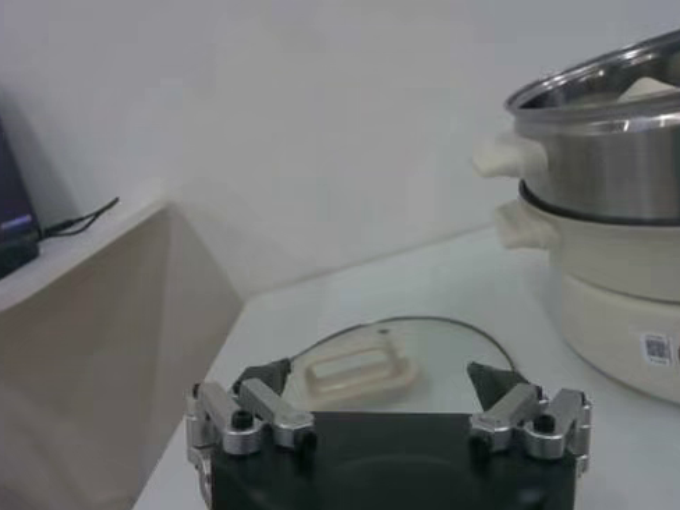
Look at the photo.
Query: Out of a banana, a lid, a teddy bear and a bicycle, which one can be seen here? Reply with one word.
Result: Lid
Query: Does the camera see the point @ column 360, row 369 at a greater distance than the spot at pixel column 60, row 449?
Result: Nope.
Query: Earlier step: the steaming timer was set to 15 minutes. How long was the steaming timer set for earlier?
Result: 15 minutes
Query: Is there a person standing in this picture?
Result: No, nobody is visible.
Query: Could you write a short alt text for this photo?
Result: A robot gripper reaches over a white counter toward a clear lid, with a cream and steel stacked cooker to the right.
